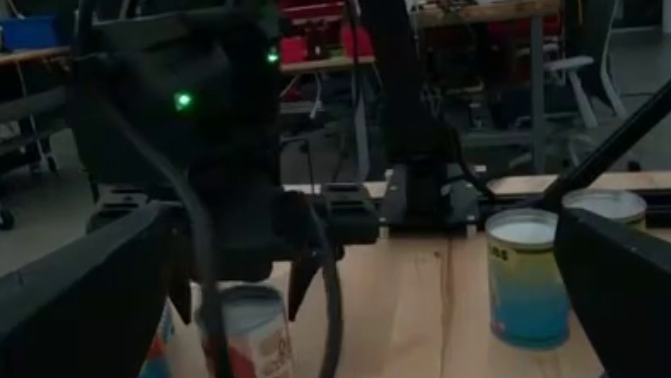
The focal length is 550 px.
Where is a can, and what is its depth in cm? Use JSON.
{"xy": [526, 295], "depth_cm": 44.7}
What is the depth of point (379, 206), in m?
0.76
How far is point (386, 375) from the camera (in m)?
0.46
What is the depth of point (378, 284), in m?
0.59
